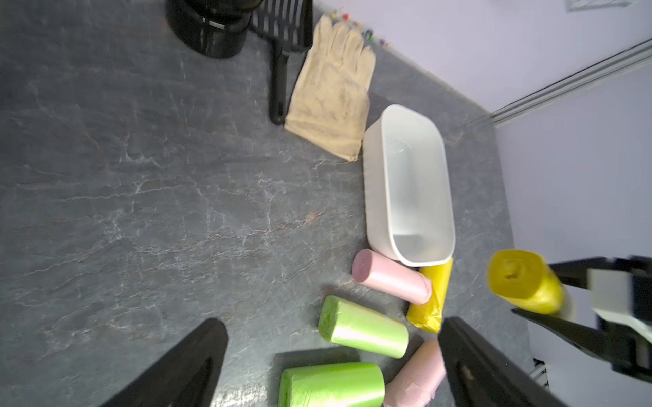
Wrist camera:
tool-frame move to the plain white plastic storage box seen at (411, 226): 16 centimeters to the right, 15 centimeters down and 31 centimeters forward
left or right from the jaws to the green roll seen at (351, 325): right
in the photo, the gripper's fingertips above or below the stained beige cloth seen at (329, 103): below
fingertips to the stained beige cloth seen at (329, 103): 0 centimeters to the right, 5 centimeters up and 35 centimeters forward
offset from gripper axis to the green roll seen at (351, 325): 3 centimeters to the right and 17 centimeters down
